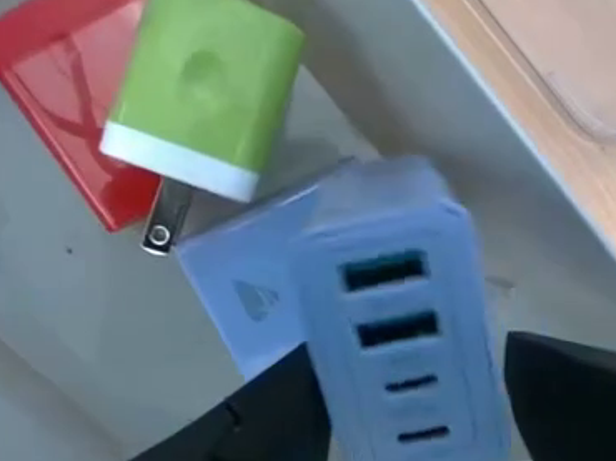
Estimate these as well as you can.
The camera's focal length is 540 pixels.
[request] To center the green-and-white block at [200, 82] on the gripper's axis, what sideways and vertical motion is required (inches)?
[reply] 1.8 inches to the left and 2.1 inches up
[request] You're looking through the wrist camera. How would you move to aim straight at the pale blue plug block at [395, 343] (inches)?
[reply] 0.3 inches to the left and 0.6 inches up
[request] How far does the TCP still need to travel forward to reach the level of the green-and-white block at [200, 82] (inches)?
[reply] Roughly 0.6 inches
